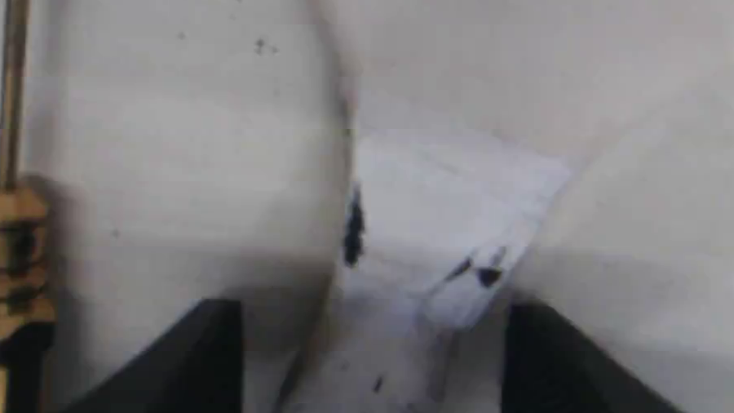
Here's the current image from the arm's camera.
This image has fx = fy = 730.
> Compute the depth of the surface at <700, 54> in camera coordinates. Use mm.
approx. 103 mm
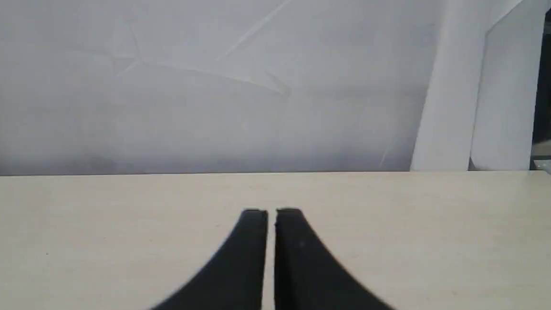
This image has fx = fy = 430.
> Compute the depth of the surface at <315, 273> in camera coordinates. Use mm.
approx. 82 mm
